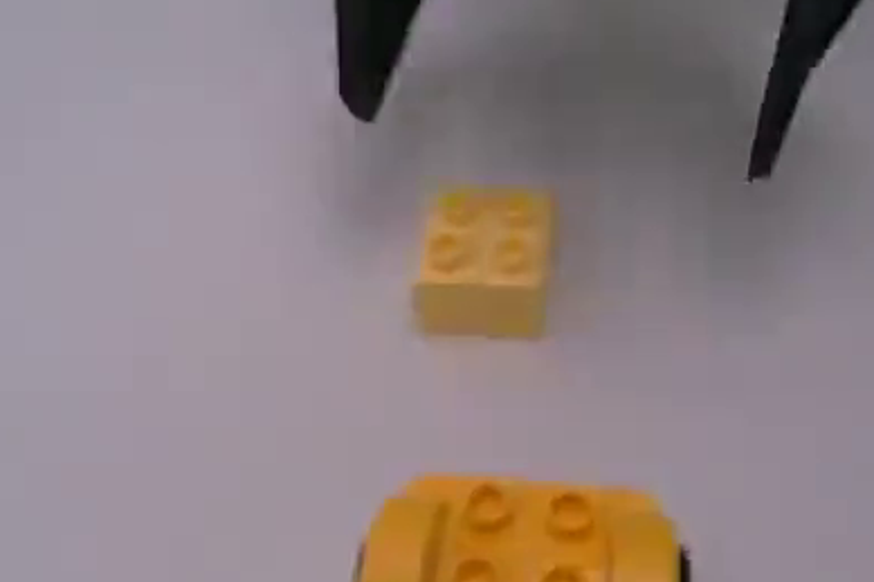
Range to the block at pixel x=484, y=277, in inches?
8.4 in from the camera.
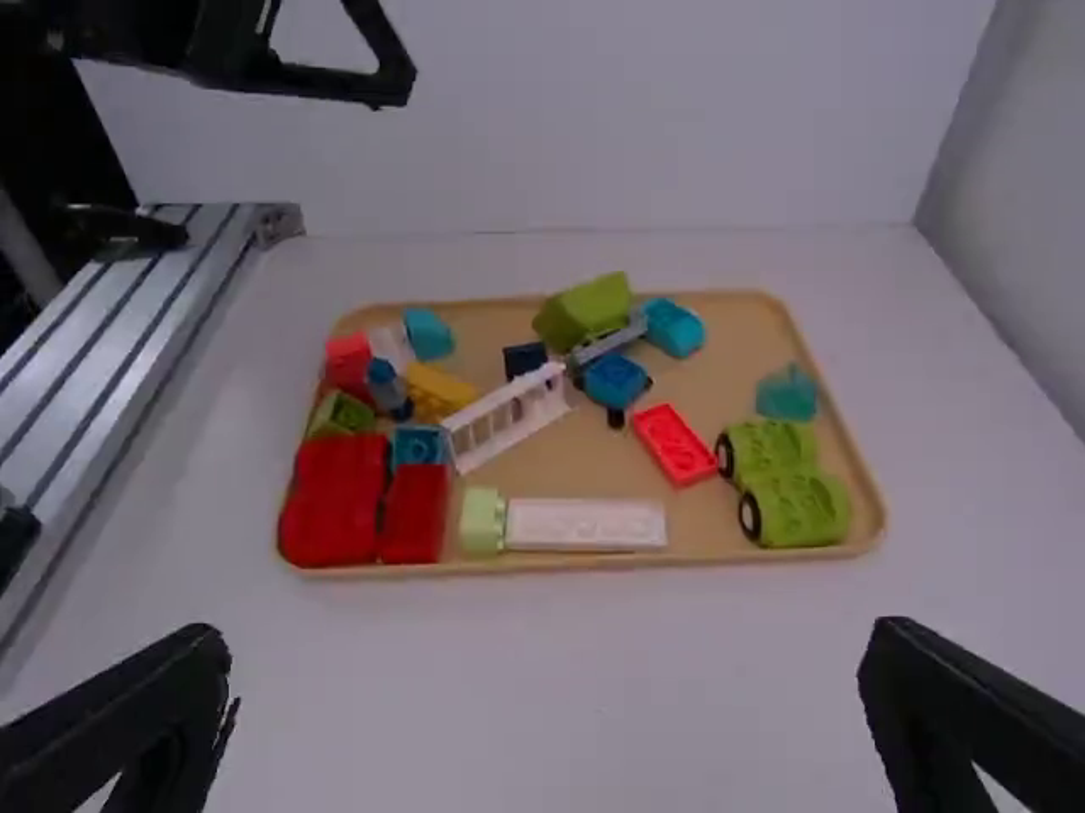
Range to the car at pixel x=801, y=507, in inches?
15.7 in from the camera.
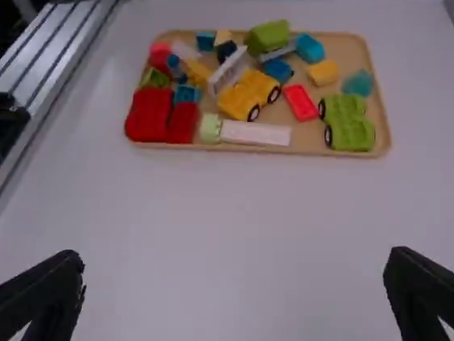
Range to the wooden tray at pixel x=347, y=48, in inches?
22.1 in from the camera.
